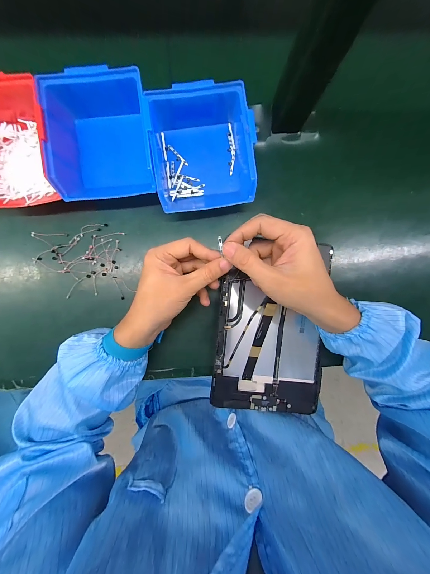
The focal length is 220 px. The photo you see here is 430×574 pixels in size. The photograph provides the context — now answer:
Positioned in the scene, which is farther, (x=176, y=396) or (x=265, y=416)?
(x=176, y=396)

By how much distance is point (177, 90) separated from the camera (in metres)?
0.258

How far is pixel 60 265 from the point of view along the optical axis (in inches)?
12.60

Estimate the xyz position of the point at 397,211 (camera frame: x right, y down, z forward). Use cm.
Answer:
(27.8, -11.5, 33.4)

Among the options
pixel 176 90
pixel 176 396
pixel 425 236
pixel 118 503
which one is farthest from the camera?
pixel 176 396

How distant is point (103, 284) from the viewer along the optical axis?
0.325 metres

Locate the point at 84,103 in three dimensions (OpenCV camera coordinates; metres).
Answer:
(-0.176, -0.247, 0.295)

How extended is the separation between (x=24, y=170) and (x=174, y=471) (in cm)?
43.4

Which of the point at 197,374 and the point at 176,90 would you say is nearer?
the point at 176,90

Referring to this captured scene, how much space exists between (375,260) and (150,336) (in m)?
0.348

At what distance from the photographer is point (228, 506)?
21.4 centimetres

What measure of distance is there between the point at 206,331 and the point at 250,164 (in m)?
0.239

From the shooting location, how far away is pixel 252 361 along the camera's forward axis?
31.0 cm

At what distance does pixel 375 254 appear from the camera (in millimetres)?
337

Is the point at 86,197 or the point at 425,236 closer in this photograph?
the point at 86,197

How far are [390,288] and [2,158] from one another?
59.8 centimetres

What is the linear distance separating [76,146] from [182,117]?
157 millimetres

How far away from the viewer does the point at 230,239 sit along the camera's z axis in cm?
23.2

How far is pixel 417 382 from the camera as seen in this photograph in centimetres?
24.8

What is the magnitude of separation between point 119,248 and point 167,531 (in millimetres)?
324

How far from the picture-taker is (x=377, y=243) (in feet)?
1.114

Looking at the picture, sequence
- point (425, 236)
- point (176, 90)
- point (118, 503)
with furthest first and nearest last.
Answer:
point (425, 236)
point (176, 90)
point (118, 503)

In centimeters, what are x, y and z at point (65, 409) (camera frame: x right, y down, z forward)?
(-17.5, 14.3, 25.5)
